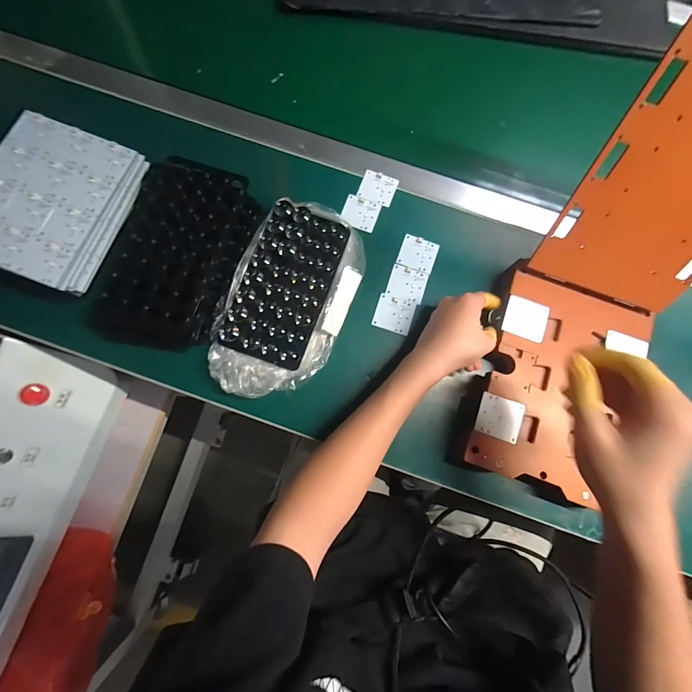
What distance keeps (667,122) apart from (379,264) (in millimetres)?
288

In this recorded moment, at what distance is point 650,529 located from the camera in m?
0.223

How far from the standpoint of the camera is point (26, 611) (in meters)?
0.471

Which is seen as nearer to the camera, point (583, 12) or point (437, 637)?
point (437, 637)

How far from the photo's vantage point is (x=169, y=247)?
34.6cm

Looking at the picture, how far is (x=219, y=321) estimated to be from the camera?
382 millimetres

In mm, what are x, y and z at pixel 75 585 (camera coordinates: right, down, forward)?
(-422, 374, 499)

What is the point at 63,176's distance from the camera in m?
0.348

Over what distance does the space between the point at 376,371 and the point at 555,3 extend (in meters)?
0.609

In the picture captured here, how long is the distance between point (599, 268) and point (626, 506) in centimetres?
25.8

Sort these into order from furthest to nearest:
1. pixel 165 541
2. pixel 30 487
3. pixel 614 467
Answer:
pixel 165 541, pixel 30 487, pixel 614 467

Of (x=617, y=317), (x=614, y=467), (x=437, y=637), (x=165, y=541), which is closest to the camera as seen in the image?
(x=614, y=467)

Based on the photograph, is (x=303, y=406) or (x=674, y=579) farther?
(x=303, y=406)

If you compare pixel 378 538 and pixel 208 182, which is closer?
pixel 208 182

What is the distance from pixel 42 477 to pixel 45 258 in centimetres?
32.7

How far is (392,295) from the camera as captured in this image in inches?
16.06

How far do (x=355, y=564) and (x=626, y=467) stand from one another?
30.0 cm

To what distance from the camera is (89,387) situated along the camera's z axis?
0.480 m

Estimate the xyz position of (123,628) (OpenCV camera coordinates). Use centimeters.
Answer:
(-55.7, 70.5, 80.1)

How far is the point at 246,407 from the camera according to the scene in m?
0.376

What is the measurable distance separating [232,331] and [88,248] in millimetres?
179

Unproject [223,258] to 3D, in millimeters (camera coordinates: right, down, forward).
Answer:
(-153, -110, 397)

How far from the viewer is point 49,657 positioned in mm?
480
